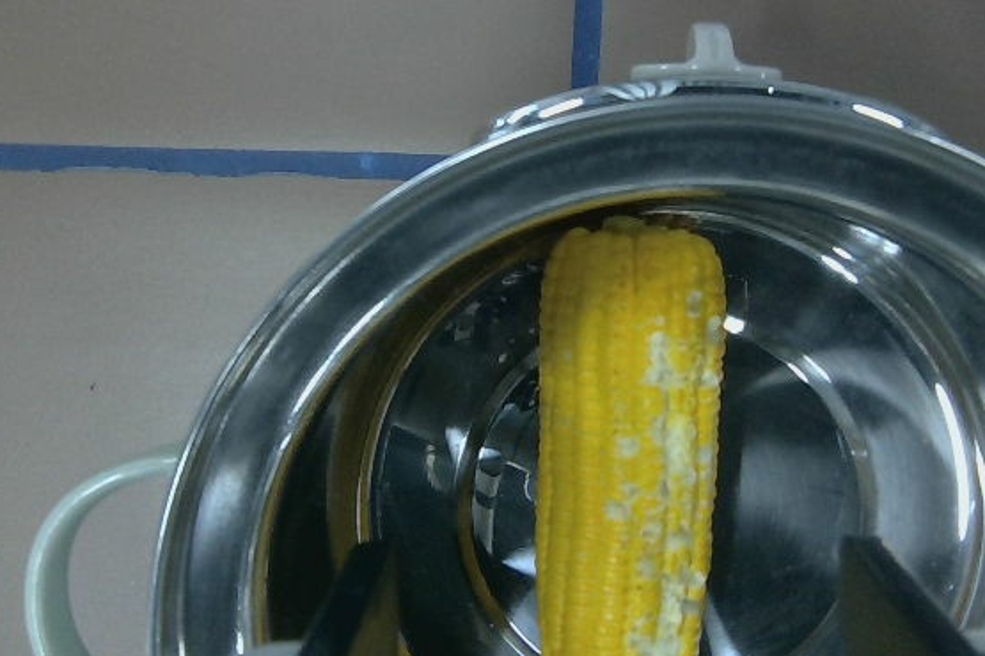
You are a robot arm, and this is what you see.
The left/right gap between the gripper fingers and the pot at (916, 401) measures 10 cm right.
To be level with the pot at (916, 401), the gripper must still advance 9 cm.
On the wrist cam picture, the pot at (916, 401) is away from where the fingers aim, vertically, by 1 cm up.
